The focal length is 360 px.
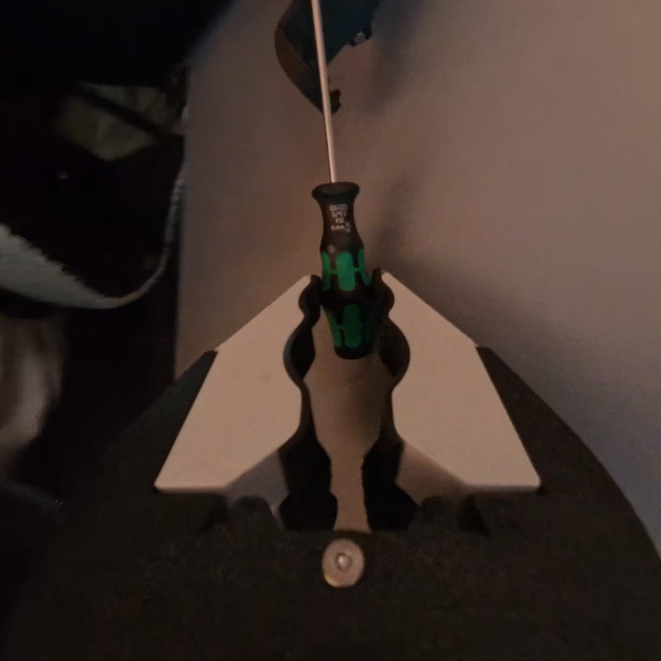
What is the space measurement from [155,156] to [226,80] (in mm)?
123

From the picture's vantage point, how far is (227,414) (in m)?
0.079

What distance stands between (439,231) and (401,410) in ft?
0.285

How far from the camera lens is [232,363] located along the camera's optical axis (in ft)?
0.303

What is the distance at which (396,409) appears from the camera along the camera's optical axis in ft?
0.255

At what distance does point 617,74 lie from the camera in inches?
4.03

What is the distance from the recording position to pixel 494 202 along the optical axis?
0.124 meters

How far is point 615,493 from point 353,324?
3.47 inches

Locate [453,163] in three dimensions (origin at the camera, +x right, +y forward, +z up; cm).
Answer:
(4.9, 13.7, 6.7)

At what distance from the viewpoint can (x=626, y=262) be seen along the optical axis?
9.5 cm

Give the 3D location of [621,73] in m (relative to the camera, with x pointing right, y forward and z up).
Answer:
(0.089, 0.102, 0.079)

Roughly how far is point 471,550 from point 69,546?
0.197 ft

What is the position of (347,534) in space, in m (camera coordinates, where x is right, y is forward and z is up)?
(0.003, 0.054, -0.030)

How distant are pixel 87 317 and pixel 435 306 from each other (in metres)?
0.373

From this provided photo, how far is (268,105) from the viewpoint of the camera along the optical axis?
23.8 centimetres

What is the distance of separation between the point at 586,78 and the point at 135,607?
16.9 centimetres

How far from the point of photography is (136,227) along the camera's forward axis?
1.173ft

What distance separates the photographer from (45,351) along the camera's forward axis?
0.341 m
